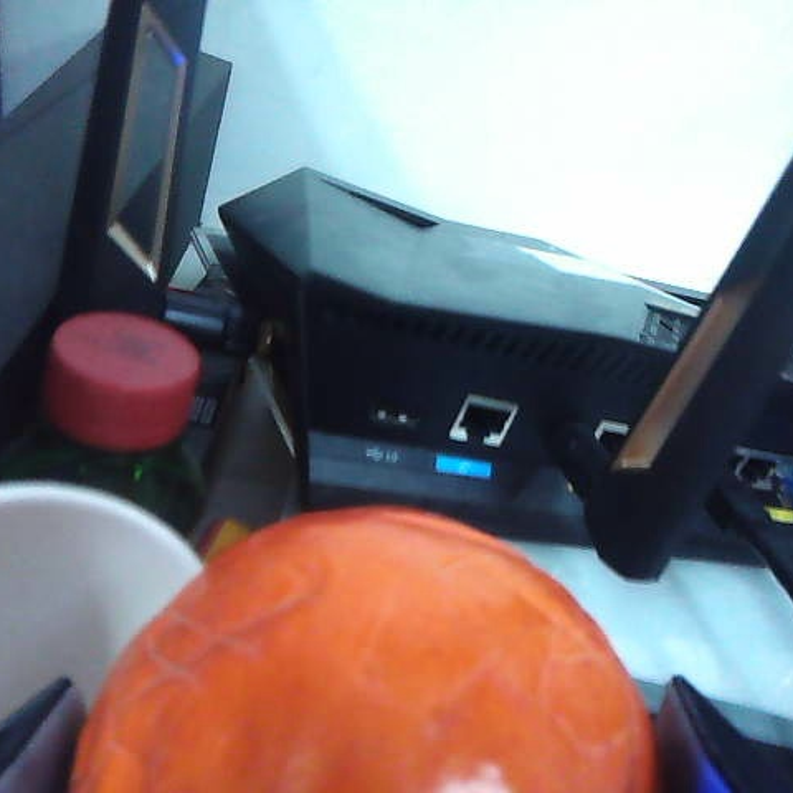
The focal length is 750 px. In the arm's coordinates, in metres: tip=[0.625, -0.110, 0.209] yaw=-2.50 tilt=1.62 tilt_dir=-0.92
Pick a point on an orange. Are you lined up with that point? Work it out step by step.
Orange: at (367, 661)
Spot straight below the gripper: (372, 686)
Offset right in the image ≈ -0.003 m
Offset up in the image ≈ -0.012 m (measured in the arm's xy plane; from this camera angle, the point appears above the landing spot)
Image right, in the arm's axes = (cos(yaw), sin(yaw)) = (cos(-2.50), sin(-2.50)) = (-0.801, -0.598)
Image up, in the arm's axes = (-sin(yaw), cos(yaw)) = (0.598, -0.801)
Move = offset right * image right + offset up * image up = -0.003 * (-0.801, -0.598) + (-0.012) * (0.598, -0.801) = (-0.005, 0.011) m
Target = tip + move = (0.625, -0.110) + (-0.005, 0.011) = (0.620, -0.099) m
Length of the move = sqrt((-0.005)^2 + 0.011^2) = 0.012 m
Lined up (within 0.02 m)? 0.012 < 0.02, so yes
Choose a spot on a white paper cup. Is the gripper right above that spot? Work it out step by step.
White paper cup: at (4, 580)
Spot straight below the gripper: (372, 686)
Offset right in the image ≈ -0.059 m
Offset up in the image ≈ 0.025 m
Image right, in the arm's axes = (cos(yaw), sin(yaw)) = (cos(-2.50), sin(-2.50)) = (-0.801, -0.598)
Image up, in the arm's axes = (-sin(yaw), cos(yaw)) = (0.598, -0.801)
Move = offset right * image right + offset up * image up = -0.059 * (-0.801, -0.598) + 0.025 * (0.598, -0.801) = (0.062, 0.015) m
Target = tip + move = (0.625, -0.110) + (0.062, 0.015) = (0.687, -0.095) m
Length of the move = sqrt(0.062^2 + 0.015^2) = 0.064 m
Lined up (within 0.02 m)? 0.064 >= 0.02, so no
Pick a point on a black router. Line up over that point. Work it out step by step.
Black router: at (466, 362)
Spot straight below the gripper: (372, 686)
Offset right in the image ≈ 0.013 m
Offset up in the image ≈ 0.099 m
Image right, in the arm's axes = (cos(yaw), sin(yaw)) = (cos(-2.50), sin(-2.50)) = (-0.801, -0.598)
Image up, in the arm's axes = (-sin(yaw), cos(yaw)) = (0.598, -0.801)
Move = offset right * image right + offset up * image up = 0.013 * (-0.801, -0.598) + 0.099 * (0.598, -0.801) = (0.049, -0.087) m
Target = tip + move = (0.625, -0.110) + (0.049, -0.087) = (0.674, -0.197) m
Length of the move = sqrt(0.049^2 + (-0.087)^2) = 0.100 m
Lined up already (within 0.02 m)? 0.100 >= 0.02, so no
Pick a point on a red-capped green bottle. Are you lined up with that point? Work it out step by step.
Red-capped green bottle: at (119, 389)
Spot straight below the gripper: (372, 686)
Offset right in the image ≈ -0.055 m
Offset up in the image ≈ 0.061 m
Image right, in the arm's axes = (cos(yaw), sin(yaw)) = (cos(-2.50), sin(-2.50)) = (-0.801, -0.598)
Image up, in the arm's axes = (-sin(yaw), cos(yaw)) = (0.598, -0.801)
Move = offset right * image right + offset up * image up = -0.055 * (-0.801, -0.598) + 0.061 * (0.598, -0.801) = (0.081, -0.016) m
Target = tip + move = (0.625, -0.110) + (0.081, -0.016) = (0.706, -0.126) m
Length of the move = sqrt(0.081^2 + (-0.016)^2) = 0.083 m
Lined up (within 0.02 m)? 0.083 >= 0.02, so no
